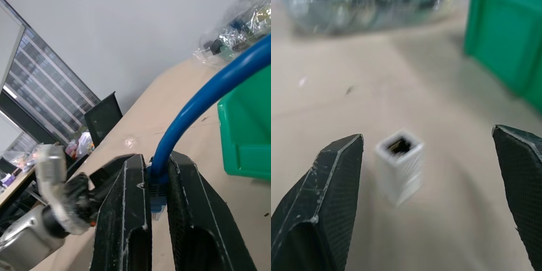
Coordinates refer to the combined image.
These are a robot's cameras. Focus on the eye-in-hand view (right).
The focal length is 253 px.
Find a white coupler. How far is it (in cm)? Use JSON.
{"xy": [399, 166], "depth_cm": 11.1}
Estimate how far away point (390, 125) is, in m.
0.185
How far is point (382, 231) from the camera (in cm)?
12.2
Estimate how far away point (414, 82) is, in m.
0.233
